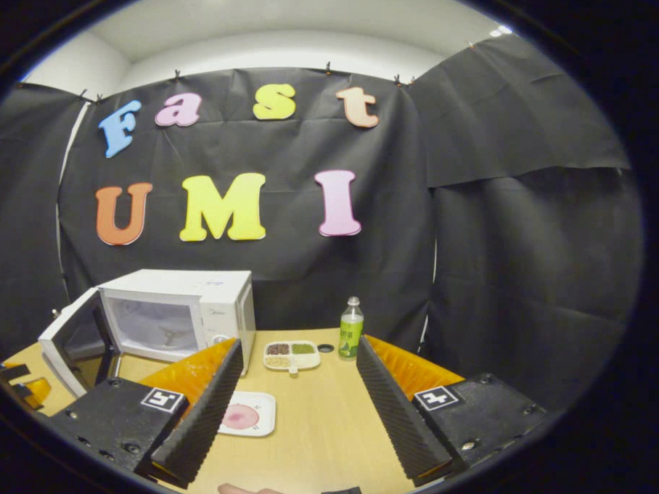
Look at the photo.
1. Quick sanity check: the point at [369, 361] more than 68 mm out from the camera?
Yes
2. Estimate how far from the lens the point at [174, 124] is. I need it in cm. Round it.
71 cm from the camera.
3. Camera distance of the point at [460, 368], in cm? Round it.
It's 71 cm away.
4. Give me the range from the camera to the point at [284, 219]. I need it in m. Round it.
It's 0.86 m away.
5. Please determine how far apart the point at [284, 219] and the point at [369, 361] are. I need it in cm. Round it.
Roughly 79 cm in a straight line.
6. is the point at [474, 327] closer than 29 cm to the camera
No
